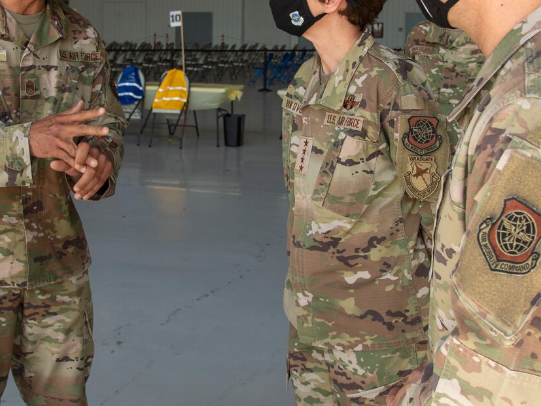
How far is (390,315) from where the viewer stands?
2.11m

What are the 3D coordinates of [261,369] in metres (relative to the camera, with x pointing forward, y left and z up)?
(3.55, 0.04, -0.69)

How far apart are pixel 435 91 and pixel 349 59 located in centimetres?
318

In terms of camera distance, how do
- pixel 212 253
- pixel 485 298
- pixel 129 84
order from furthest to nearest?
pixel 129 84 → pixel 212 253 → pixel 485 298

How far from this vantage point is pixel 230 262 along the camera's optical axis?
508 cm

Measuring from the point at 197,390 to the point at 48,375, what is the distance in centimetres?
117

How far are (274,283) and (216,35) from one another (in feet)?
76.6

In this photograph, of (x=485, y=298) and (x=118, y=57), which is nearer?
(x=485, y=298)

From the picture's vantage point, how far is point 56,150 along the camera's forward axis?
6.34 ft

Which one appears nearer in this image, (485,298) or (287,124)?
(485,298)

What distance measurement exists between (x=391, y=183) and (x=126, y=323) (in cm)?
223

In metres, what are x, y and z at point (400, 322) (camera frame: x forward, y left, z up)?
(2.12, -0.32, -0.29)

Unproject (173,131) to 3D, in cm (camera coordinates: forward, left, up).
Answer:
(1007, 121, 89)

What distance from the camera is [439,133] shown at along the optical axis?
201cm

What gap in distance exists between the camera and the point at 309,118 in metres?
2.17

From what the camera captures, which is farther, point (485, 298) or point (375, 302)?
point (375, 302)

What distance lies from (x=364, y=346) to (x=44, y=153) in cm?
91

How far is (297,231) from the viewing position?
216 centimetres

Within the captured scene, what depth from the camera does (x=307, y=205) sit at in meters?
2.13

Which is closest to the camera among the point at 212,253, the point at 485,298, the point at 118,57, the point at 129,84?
the point at 485,298

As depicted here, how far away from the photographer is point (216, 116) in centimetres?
1149

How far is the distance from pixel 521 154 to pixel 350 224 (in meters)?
1.06

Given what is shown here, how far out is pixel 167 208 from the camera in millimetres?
6467
